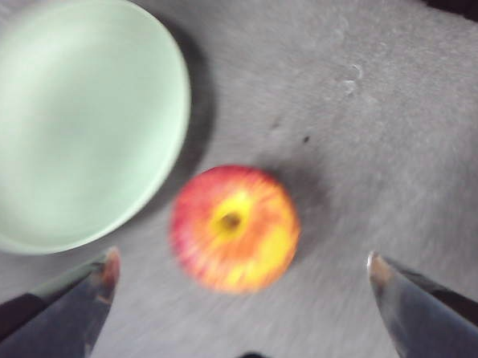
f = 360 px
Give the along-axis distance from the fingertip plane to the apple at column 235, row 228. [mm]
Around 49 millimeters
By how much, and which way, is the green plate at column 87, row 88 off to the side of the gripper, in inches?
5.0 inches left
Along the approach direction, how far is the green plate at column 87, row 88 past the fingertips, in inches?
Around 7.5 inches
